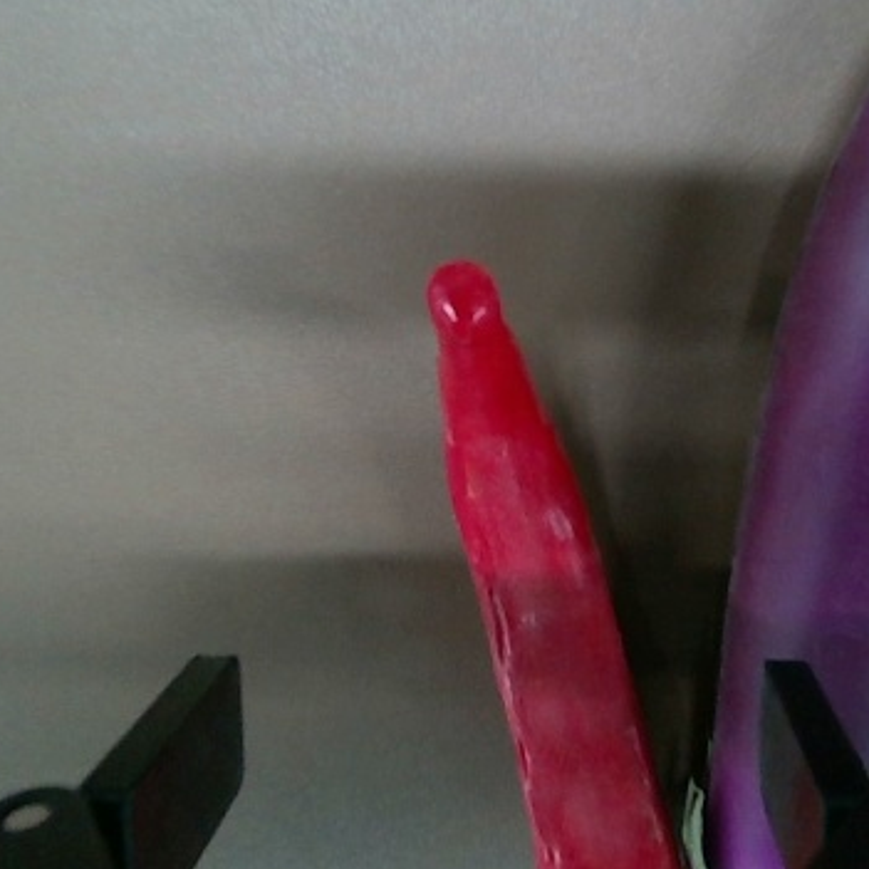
Operator: Quick check: fingertips to the chili at (543, 649), along the approach axis, how far (centimeters)? Return JSON.
Robot: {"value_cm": 1.8}
Operator: Sideways adjustment for the chili at (543, 649) (centimeters)? Return JSON. Use signs: + is left.
Robot: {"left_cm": -0.7}
